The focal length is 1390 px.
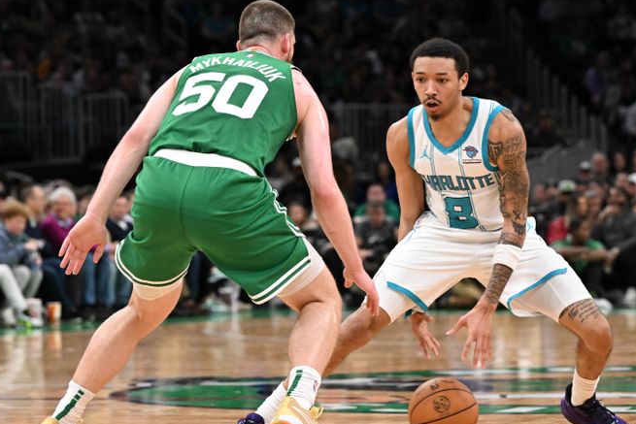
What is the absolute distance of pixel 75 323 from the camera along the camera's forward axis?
1698 cm

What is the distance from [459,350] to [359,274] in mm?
6642

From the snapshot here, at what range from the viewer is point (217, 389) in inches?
367

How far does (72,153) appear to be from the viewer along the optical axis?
23.5 metres

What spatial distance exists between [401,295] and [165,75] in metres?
19.0

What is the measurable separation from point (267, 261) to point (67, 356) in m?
6.93

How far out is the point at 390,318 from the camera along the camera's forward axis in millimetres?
6727

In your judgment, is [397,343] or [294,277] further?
[397,343]

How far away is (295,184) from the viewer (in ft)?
66.6

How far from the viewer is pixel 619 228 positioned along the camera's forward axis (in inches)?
734

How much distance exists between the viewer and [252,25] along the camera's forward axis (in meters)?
6.07

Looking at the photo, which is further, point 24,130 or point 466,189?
point 24,130

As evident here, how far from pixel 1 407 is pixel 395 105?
15992 millimetres

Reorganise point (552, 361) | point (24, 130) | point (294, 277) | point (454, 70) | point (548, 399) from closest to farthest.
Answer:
point (294, 277) < point (454, 70) < point (548, 399) < point (552, 361) < point (24, 130)

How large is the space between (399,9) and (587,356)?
21.5 metres

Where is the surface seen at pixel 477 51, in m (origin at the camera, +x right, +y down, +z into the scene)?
(3.08, -3.10, 26.79)

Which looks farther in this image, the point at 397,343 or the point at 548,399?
the point at 397,343

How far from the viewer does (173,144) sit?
574 cm

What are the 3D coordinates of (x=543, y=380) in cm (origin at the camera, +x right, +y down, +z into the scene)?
(153, 115, 940)

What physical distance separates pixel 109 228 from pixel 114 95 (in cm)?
651

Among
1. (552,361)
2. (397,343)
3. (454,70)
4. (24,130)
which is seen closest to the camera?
(454,70)

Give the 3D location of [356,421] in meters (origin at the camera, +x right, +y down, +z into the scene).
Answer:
(0.21, 1.13, 7.43)

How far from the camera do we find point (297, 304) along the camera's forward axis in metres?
5.86
